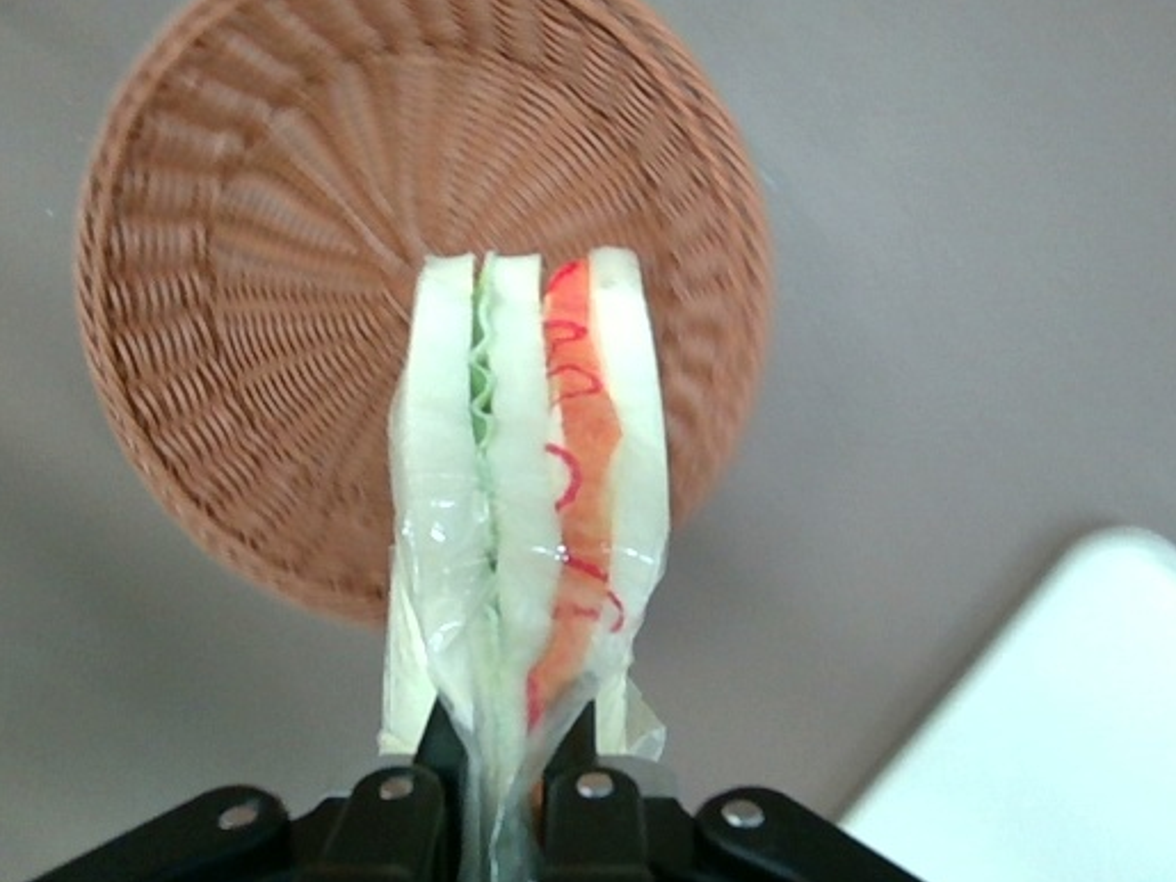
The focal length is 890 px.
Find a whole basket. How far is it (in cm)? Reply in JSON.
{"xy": [387, 97], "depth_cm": 39.5}
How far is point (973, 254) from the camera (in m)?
0.404
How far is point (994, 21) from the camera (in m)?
0.387
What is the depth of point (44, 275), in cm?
42.9
